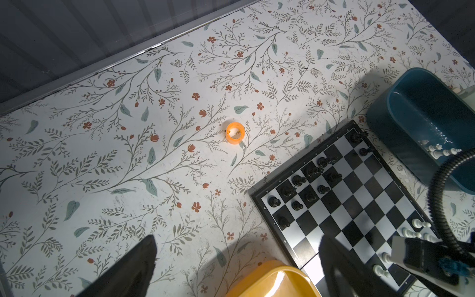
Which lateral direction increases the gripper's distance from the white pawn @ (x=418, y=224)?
Left.
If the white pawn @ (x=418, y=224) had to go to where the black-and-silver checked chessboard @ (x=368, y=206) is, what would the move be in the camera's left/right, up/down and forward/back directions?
Left by 9.1 cm, up by 3.0 cm, forward by 0.6 cm.
